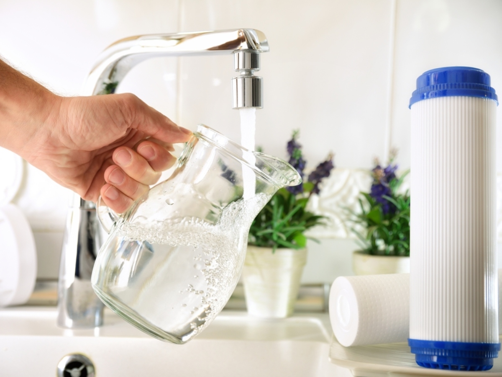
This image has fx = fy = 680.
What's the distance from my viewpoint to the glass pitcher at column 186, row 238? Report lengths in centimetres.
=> 54.1cm.
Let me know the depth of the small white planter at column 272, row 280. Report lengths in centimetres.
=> 79.6cm.
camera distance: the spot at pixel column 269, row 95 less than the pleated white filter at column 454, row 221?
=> No.
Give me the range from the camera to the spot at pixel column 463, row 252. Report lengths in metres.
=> 0.549m.
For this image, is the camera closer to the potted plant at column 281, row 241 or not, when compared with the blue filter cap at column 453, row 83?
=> No.
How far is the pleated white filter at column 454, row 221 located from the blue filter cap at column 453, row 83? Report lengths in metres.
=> 0.113m.
